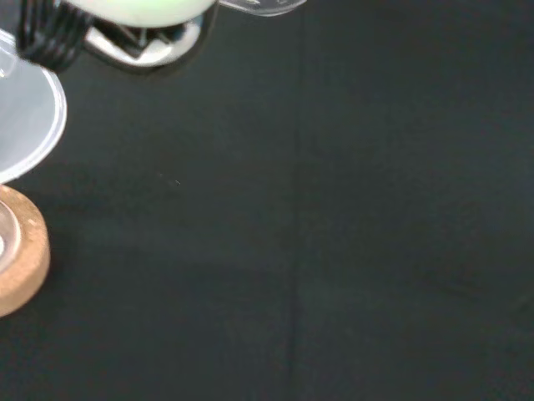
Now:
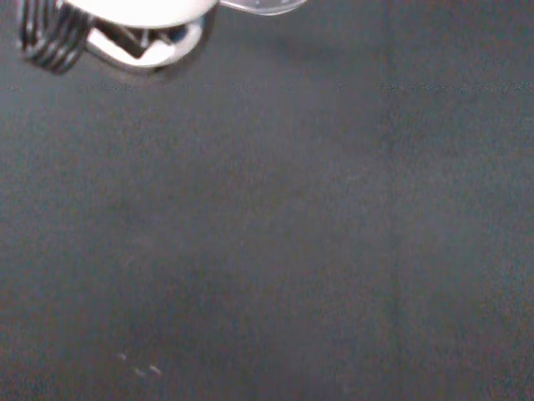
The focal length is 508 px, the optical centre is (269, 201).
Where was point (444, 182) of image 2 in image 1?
[326, 118]
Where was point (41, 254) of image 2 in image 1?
[110, 118]
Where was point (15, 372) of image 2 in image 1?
[102, 172]
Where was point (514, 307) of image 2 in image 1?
[353, 177]
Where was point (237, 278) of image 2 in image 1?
[219, 146]
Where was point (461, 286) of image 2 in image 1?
[330, 165]
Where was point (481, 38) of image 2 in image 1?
[351, 50]
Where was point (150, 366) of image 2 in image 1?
[176, 179]
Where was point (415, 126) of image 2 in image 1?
[314, 88]
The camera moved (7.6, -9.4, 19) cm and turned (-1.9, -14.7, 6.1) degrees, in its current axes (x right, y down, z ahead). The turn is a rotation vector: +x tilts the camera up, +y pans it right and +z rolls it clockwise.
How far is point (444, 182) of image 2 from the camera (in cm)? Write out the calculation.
In image 1: (326, 118)
Lens distortion: small
With the camera's turn undone = (326, 118) rotated by (1.9, 14.7, -6.1) degrees = (455, 81)
Shift in y = 81 - 182 = -101 px
Pixels from centre = 81 - 201 = -120 px
Depth = (focal length * move down - pixels from centre * move ahead) / shift = (508 * (-9.4) - (-120) * 19) / (-101) = (-4775.2 - (-2280)) / (-101) = -2495.2 / (-101) = 24.7 cm
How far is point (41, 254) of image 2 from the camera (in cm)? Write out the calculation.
In image 1: (110, 118)
Lens distortion: small
With the camera's turn undone = (110, 118) rotated by (1.9, 14.7, -6.1) degrees = (236, 115)
Shift in x = 236 - 41 = 195 px
Pixels from centre = 236 - 269 = -33 px
Depth = (focal length * move right - pixels from centre * move ahead) / shift = (508 * 7.6 - (-33) * 19) / 195 = (3860.8 - (-627)) / 195 = 4487.8 / 195 = 23.0 cm
